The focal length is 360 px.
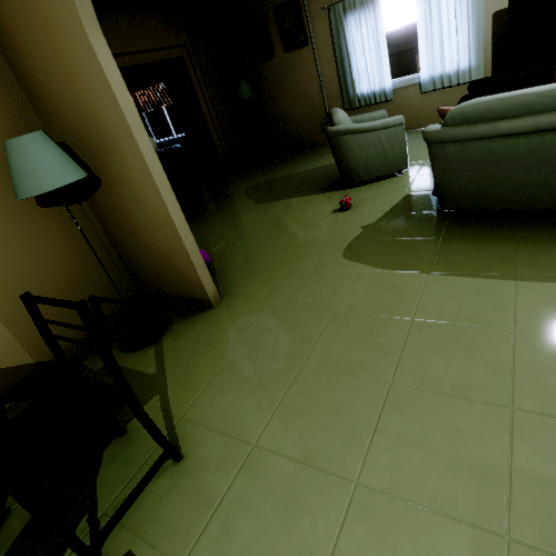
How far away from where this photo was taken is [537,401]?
144 centimetres

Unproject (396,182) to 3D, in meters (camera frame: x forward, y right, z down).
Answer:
(4.03, 1.37, -1.10)

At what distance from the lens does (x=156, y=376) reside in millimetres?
2317

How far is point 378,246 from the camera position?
291 centimetres

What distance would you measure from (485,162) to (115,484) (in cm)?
301

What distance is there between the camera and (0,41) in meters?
2.31

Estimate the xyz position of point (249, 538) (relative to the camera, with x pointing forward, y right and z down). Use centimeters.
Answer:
(134, -10, 96)

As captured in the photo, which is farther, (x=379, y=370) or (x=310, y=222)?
(x=310, y=222)

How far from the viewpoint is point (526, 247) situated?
2318mm

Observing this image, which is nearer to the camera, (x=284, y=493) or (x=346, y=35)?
(x=284, y=493)

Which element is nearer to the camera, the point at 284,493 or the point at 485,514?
the point at 485,514

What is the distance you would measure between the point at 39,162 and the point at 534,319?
2790mm

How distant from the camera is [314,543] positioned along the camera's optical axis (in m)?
1.26

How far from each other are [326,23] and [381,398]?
622cm

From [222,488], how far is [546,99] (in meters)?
2.87

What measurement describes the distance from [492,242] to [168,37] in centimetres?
592

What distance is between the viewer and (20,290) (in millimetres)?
2535

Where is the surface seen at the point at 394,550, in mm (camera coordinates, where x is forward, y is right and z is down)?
(1172, 384, 894)

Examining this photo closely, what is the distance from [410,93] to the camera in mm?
5676

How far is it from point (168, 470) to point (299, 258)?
193 centimetres

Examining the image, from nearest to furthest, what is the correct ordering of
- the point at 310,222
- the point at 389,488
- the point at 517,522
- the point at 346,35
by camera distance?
the point at 517,522 → the point at 389,488 → the point at 310,222 → the point at 346,35

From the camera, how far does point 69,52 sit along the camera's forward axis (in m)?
2.08

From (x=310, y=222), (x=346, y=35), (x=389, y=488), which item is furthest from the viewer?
(x=346, y=35)
